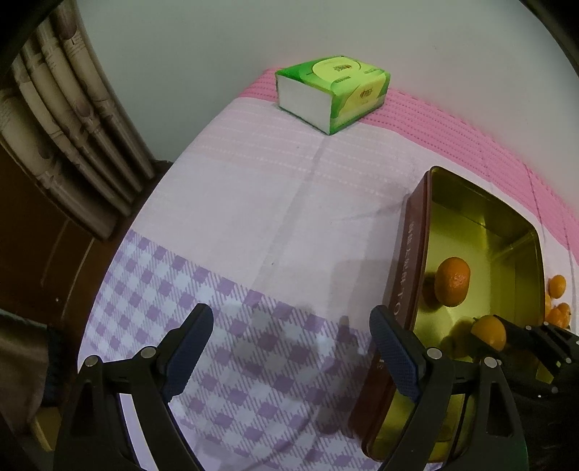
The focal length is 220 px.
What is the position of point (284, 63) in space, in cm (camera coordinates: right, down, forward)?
(-1.2, -35.7, 32.7)

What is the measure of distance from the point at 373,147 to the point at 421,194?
104mm

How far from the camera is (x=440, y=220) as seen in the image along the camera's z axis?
19.2 centimetres

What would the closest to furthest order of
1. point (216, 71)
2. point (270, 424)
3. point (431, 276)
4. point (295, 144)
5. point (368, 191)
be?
point (270, 424), point (431, 276), point (368, 191), point (295, 144), point (216, 71)

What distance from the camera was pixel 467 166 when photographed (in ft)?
0.747

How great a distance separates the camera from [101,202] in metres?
0.674

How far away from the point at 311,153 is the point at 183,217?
0.152m

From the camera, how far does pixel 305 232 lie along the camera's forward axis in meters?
0.192

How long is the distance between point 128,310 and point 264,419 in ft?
0.510

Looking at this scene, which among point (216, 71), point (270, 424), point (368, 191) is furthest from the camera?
point (216, 71)

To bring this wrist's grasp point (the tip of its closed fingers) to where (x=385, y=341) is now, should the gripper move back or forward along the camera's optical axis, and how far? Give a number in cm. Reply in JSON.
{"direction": "back", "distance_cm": 4.1}

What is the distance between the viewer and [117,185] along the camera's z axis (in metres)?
0.702

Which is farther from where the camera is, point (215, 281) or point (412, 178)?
point (412, 178)

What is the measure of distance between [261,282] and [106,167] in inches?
35.51

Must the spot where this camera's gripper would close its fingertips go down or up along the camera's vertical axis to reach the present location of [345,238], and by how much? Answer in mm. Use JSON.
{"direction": "up", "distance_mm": 42}

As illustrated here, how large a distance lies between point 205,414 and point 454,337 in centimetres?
22.2

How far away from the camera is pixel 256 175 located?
0.219m

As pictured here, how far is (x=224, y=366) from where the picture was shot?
0.149 m

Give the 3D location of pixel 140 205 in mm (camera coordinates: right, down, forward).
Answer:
(-691, -184, 843)

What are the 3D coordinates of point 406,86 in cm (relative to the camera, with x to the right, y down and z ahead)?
(20.6, -28.2, 27.8)

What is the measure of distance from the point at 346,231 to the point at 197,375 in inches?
6.92

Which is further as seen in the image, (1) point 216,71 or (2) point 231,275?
(1) point 216,71

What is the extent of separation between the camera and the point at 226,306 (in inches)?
6.61

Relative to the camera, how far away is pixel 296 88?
0.719ft

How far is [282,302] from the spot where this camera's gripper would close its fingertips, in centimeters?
4.0

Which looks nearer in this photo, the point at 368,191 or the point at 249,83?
the point at 368,191

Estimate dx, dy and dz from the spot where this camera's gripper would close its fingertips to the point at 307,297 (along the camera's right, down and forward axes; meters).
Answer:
(0.014, 0.005, 0.039)
